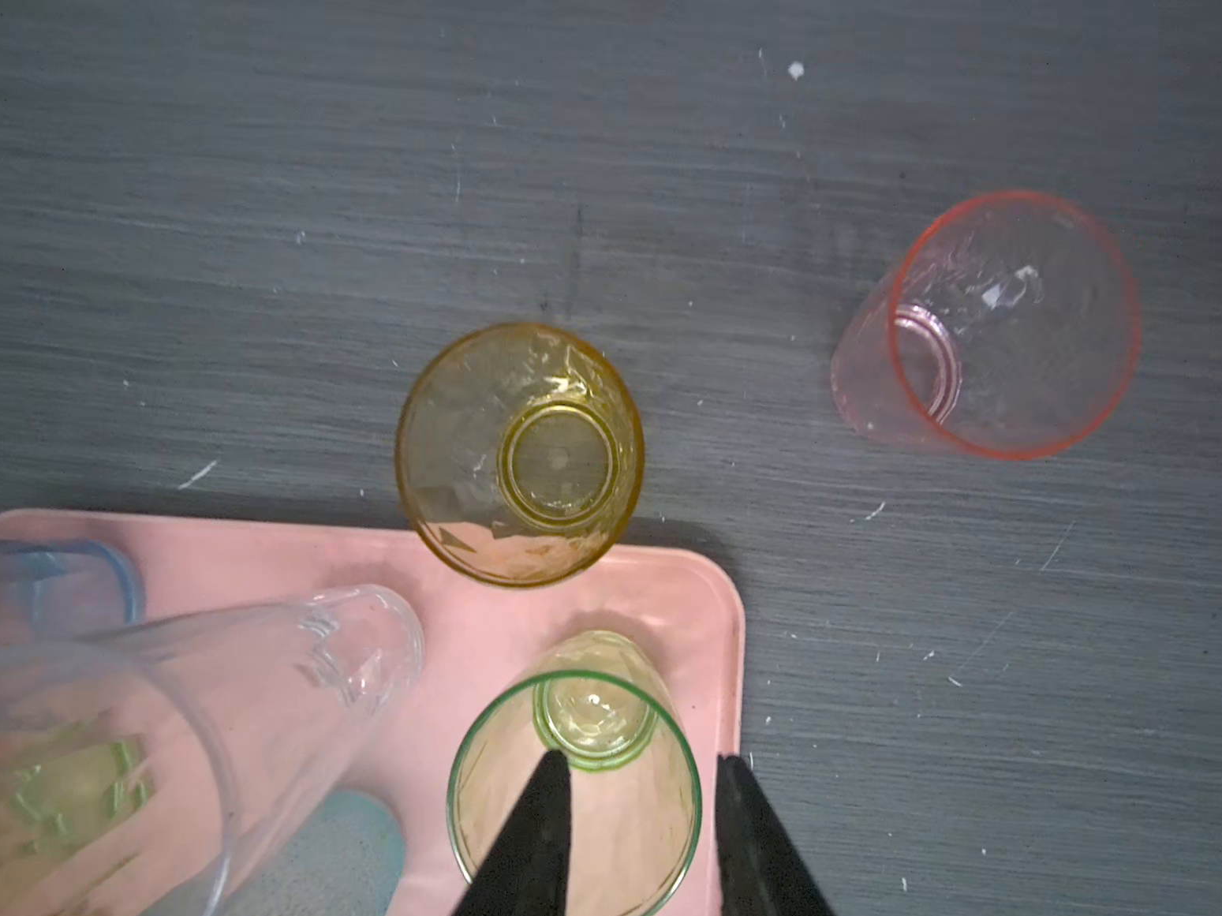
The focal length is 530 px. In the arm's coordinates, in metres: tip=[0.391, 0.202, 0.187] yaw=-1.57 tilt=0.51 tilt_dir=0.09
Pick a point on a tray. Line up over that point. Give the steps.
Tray: pixel (691, 606)
Where the gripper would land: (660, 598)
Error right in the image ≈ 0.016 m
Error up in the image ≈ -0.004 m
Image right, in the arm's axes = (cos(yaw), sin(yaw)) = (cos(-1.57), sin(-1.57)) = (0.001, -1.000)
Image up, in the arm's axes = (-sin(yaw), cos(yaw)) = (1.000, 0.001)
Move = error right · image right + error up · image up = 0.016 · (0.001, -1.000) + (-0.004) · (1.000, 0.001) = (-0.004, -0.016) m
New position = tip + move = (0.391, 0.202) + (-0.004, -0.016) = (0.387, 0.186) m
Length of the move = √((-0.004)² + (-0.016)²) = 0.016 m
Lined up to begin with (within 0.02 m)? 0.016 < 0.02, so yes
